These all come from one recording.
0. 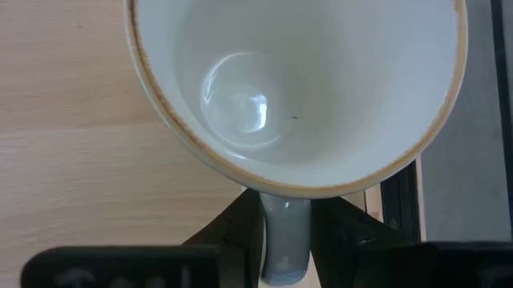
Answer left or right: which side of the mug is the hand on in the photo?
Left
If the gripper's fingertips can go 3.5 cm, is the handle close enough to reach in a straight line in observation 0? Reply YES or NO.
YES
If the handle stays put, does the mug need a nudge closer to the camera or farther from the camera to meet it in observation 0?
Closer
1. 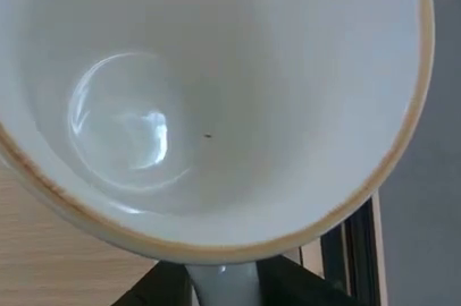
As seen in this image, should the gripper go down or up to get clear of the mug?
Down
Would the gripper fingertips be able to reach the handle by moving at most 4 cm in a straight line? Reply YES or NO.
YES
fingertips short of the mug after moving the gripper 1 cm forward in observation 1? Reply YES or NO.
YES
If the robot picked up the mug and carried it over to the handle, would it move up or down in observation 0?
Down
